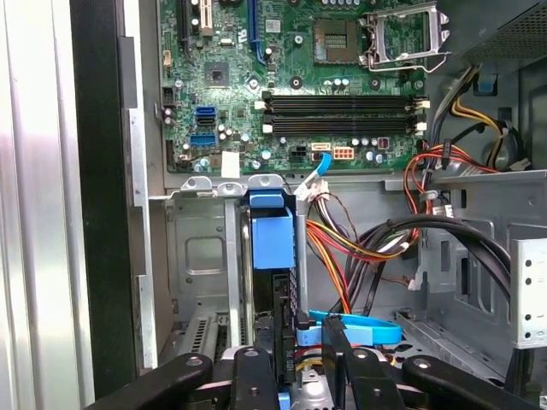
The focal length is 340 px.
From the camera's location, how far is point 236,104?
30.7cm

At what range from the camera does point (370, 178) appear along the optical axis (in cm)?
33.2

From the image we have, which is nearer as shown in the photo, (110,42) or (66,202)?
(110,42)

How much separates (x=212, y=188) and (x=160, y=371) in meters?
0.092

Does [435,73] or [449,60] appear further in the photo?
[435,73]

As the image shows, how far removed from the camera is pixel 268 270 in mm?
178

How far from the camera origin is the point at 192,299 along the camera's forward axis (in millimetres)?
323

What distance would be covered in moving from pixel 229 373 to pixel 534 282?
0.176m

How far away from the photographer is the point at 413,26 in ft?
1.044

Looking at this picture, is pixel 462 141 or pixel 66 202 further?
pixel 462 141

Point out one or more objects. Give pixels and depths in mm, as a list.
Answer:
- motherboard [299,77]: 311 mm
- disk [273,235]: 173 mm

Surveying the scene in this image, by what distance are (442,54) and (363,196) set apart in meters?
0.144

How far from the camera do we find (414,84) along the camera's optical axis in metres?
0.323

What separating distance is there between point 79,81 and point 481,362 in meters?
0.313

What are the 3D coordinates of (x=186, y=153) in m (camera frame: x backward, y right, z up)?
(-0.304, -0.078, 0.050)

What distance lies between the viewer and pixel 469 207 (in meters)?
0.271

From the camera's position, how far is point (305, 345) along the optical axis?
0.169 meters

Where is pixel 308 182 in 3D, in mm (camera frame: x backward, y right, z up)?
(-268, 28, 21)
